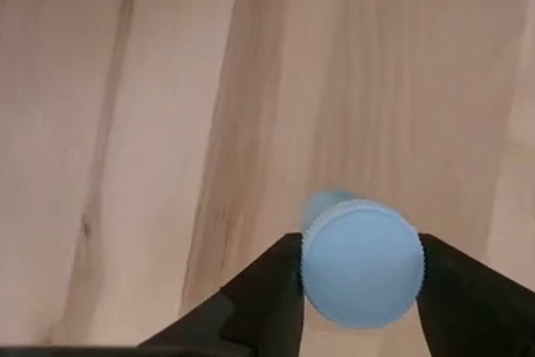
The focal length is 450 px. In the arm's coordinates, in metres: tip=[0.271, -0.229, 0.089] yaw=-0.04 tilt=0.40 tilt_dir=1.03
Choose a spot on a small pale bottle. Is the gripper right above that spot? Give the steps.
Small pale bottle: pixel (362, 261)
Spot straight below the gripper: (357, 255)
Error right in the picture ~ -0.001 m
Error up in the picture ~ 0.000 m
Picture right, in the arm's axes = (cos(yaw), sin(yaw)) = (cos(-0.04), sin(-0.04)) = (0.999, -0.040)
Picture up, in the arm's axes = (-sin(yaw), cos(yaw)) = (0.040, 0.999)
Move = error right * picture right + error up * picture up = -0.001 * (0.999, -0.040) + 0.000 * (0.040, 0.999) = (-0.001, 0.000) m
Goal = tip + move = (0.271, -0.229) + (-0.001, 0.000) = (0.270, -0.229) m
Length of the move = sqrt((-0.001)**2 + 0.000**2) = 0.001 m
Lined up (within 0.02 m)? 0.001 < 0.02, so yes
